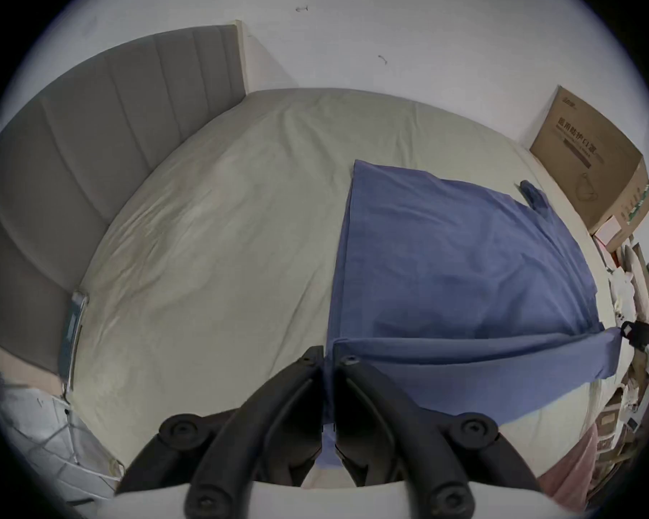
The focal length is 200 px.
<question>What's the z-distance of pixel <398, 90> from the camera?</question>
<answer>approx. 64.7 centimetres</answer>
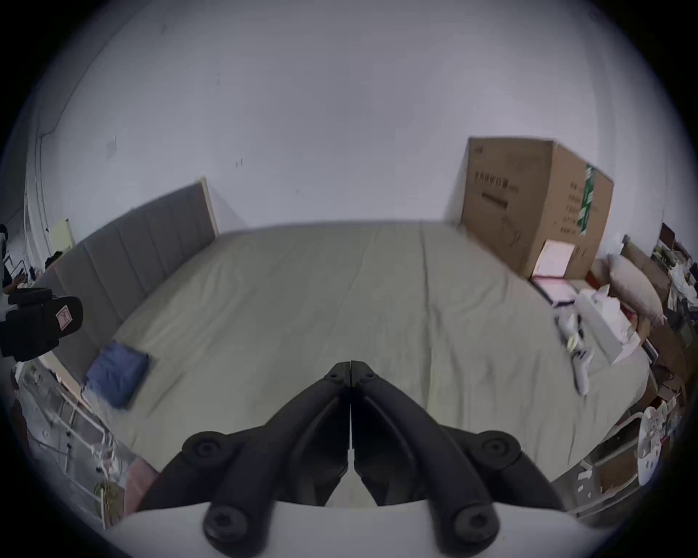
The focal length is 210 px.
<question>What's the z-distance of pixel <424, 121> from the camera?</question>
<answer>approx. 79.5 centimetres</answer>
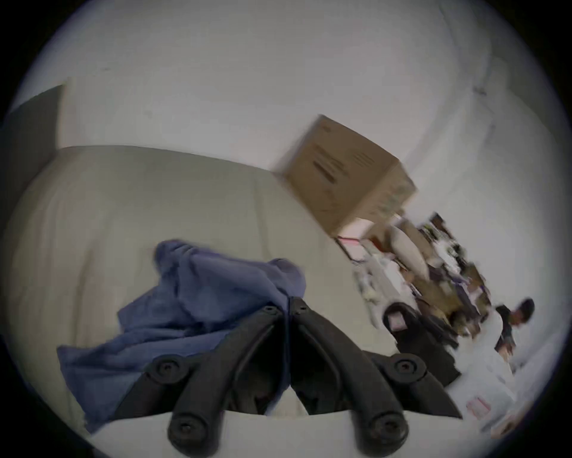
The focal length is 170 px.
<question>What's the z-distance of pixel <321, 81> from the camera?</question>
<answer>approx. 71.1 centimetres</answer>
